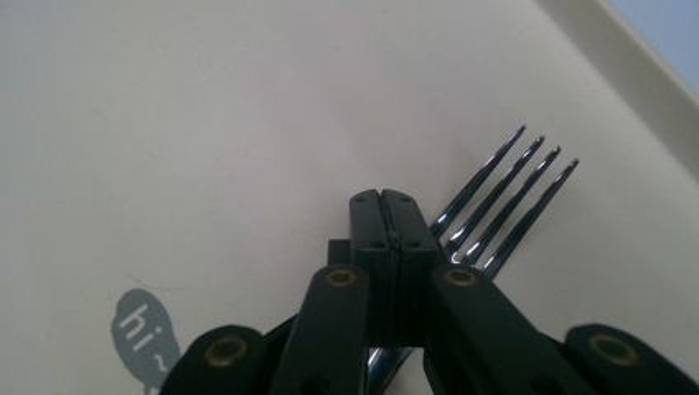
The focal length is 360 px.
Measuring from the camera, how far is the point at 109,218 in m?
0.123

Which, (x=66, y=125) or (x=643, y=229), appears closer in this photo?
(x=643, y=229)

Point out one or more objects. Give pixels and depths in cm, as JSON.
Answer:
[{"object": "tray", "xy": [164, 124], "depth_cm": 13.1}]

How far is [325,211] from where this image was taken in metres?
0.120

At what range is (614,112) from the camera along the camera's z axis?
0.400 feet

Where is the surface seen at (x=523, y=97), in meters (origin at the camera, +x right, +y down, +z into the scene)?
(0.062, -0.035, 0.126)

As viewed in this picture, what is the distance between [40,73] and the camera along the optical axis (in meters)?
0.140

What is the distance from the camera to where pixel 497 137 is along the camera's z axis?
0.123m

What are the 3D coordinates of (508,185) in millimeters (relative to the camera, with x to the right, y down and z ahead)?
(53, -4, 119)

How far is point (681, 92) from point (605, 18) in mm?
33

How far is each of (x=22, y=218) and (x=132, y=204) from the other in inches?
1.56

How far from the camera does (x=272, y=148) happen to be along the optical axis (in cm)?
12.7

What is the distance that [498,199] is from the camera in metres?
0.118

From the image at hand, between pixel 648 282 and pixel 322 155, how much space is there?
0.110 metres

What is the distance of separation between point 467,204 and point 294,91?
2.90 inches

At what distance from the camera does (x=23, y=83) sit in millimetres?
139
